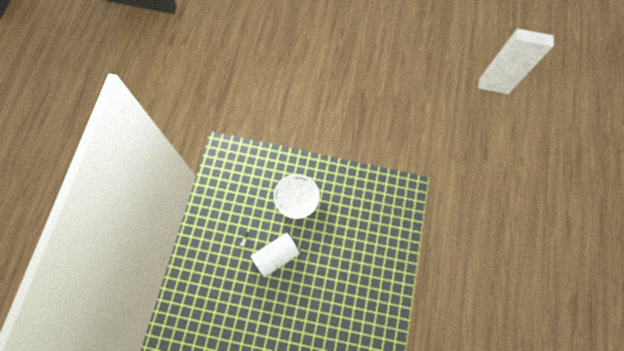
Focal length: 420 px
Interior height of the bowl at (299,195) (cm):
5.1 cm
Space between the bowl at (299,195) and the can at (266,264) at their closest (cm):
4.4 cm
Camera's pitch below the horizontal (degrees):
72°
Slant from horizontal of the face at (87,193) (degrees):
90°
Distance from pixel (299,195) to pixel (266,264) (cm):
22.9 cm
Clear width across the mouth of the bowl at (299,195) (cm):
12.2 cm
